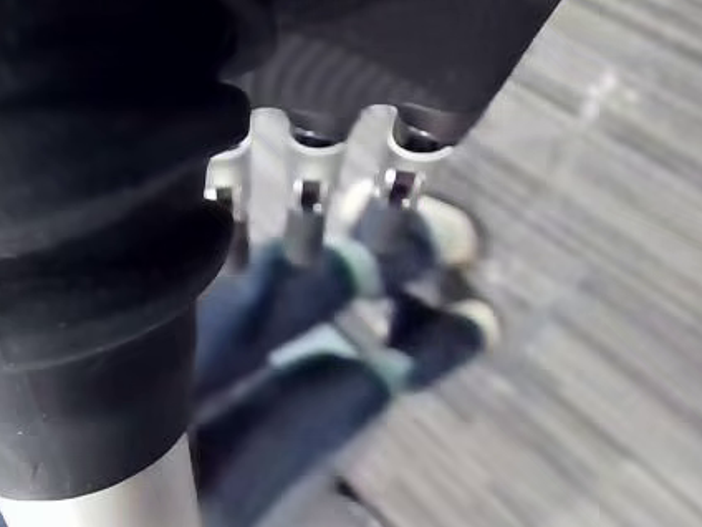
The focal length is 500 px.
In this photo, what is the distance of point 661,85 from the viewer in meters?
0.592

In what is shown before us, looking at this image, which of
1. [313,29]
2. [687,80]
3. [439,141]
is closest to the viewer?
[313,29]

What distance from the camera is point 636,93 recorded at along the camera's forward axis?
1.999ft

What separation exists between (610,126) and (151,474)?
2.122 feet

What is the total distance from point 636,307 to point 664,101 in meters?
0.249

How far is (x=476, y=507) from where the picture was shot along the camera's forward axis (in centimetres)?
103.8

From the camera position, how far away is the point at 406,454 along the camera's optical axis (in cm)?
114.3

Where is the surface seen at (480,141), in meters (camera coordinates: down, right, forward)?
(-0.165, 0.173, 0.750)

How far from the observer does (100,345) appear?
61mm

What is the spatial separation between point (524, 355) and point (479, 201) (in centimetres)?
25.5

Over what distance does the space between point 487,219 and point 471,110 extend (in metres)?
0.709

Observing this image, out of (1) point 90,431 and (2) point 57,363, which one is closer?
(2) point 57,363

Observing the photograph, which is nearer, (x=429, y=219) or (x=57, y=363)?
(x=57, y=363)

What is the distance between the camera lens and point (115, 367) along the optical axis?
0.106 meters

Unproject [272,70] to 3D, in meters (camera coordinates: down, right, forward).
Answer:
(-0.028, -0.012, 0.076)

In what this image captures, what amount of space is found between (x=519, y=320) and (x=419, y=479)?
20.57 inches

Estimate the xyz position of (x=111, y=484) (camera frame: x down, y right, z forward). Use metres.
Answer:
(0.059, -0.064, 0.122)

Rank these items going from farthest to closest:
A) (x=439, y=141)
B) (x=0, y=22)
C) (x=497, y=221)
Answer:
(x=497, y=221) > (x=439, y=141) > (x=0, y=22)

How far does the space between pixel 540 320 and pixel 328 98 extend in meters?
0.771

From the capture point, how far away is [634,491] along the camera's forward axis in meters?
0.775

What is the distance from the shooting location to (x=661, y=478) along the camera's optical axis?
29.17 inches

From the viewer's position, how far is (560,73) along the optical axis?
2.132ft

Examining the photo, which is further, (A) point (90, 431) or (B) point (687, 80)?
(B) point (687, 80)
